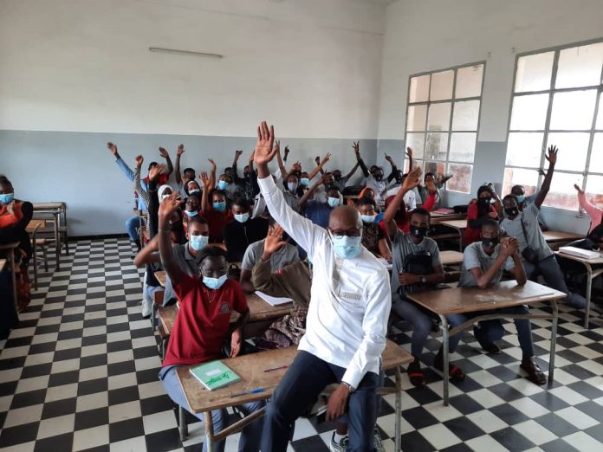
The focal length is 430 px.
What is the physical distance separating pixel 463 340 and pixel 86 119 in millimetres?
6789

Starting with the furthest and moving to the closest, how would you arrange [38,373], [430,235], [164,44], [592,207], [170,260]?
[164,44] → [430,235] → [592,207] → [38,373] → [170,260]

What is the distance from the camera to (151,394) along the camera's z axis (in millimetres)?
3041

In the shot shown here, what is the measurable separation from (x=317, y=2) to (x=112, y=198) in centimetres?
559

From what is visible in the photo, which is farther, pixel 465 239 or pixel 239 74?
pixel 239 74

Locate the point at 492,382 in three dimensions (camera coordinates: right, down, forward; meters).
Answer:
(1.46, 1.20, 3.29)

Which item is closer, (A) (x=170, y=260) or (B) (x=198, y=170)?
(A) (x=170, y=260)

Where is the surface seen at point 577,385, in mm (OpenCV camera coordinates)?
(2111, 1223, 3281)

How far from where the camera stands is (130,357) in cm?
357

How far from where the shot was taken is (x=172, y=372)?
2201 millimetres

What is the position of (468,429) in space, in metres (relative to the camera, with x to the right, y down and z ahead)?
(1.06, 1.29, 2.73)

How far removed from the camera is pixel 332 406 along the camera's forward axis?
1.89 meters

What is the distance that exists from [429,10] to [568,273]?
557cm

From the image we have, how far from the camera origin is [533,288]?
3.29 metres

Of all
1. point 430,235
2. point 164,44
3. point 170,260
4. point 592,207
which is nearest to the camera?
point 170,260

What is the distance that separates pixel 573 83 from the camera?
579cm

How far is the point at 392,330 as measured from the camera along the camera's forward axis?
4.19 m

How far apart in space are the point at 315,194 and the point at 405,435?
14.1 feet

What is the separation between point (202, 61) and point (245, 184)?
241 cm

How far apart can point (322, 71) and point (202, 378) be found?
8198mm

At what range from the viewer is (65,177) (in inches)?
290

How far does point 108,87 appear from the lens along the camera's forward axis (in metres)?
7.36
